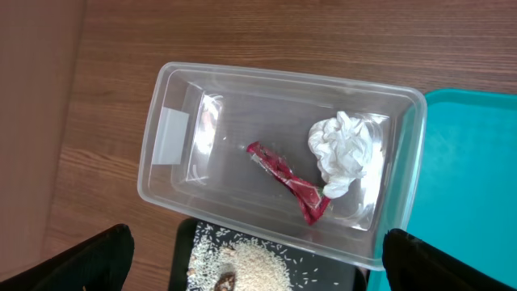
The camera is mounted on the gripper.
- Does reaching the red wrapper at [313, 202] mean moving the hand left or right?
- Right
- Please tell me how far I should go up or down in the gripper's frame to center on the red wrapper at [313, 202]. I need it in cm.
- 15.2 cm down
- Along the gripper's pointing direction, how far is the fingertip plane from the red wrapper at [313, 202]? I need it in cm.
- 21.4 cm
